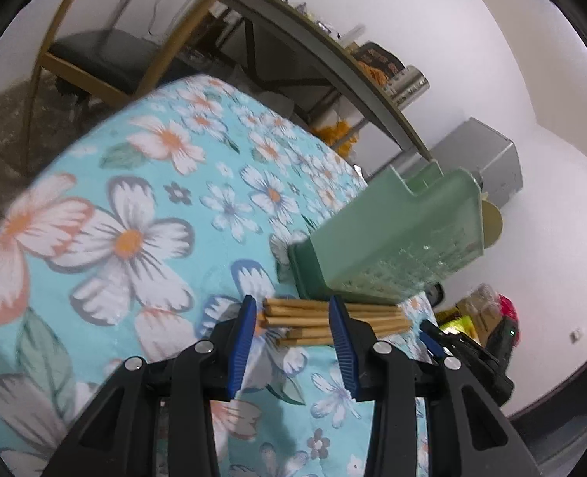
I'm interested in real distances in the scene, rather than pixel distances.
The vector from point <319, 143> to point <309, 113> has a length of 1232 mm.
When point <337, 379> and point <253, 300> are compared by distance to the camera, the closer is point <253, 300>.
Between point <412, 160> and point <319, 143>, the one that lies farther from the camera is point <412, 160>.
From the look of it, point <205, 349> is 72 mm from the camera.
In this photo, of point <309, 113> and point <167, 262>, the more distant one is point <309, 113>.
